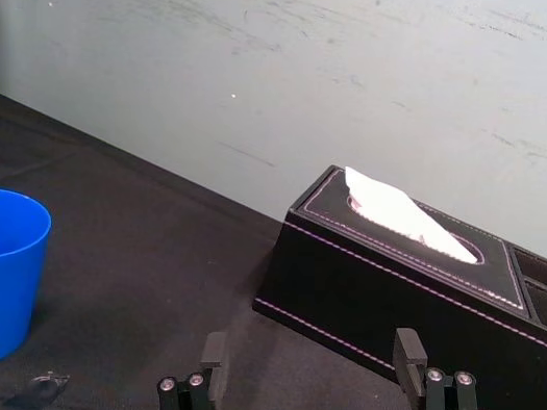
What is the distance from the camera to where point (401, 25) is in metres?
0.575

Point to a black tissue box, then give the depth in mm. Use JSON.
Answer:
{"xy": [417, 281], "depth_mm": 265}

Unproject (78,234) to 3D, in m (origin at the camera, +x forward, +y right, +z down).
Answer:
(0.343, -0.161, 0.025)

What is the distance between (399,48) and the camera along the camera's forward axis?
23.04 inches

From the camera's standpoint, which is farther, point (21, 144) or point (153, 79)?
point (153, 79)

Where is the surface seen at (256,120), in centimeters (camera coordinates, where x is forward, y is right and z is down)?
(70.3, -2.8, -14.4)

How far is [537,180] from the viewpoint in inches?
22.65

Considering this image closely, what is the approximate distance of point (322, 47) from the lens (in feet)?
2.049

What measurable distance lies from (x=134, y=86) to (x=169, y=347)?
2.030 ft

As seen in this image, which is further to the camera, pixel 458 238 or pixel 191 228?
pixel 191 228

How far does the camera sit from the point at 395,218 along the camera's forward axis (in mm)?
307

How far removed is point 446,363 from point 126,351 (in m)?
0.214

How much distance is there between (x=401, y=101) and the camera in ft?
1.995

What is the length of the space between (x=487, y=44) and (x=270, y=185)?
0.394m

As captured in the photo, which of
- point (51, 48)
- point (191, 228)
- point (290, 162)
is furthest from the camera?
point (51, 48)

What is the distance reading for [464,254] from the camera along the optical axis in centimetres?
29.8

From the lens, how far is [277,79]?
2.188 feet

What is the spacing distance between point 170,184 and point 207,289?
16.8 centimetres
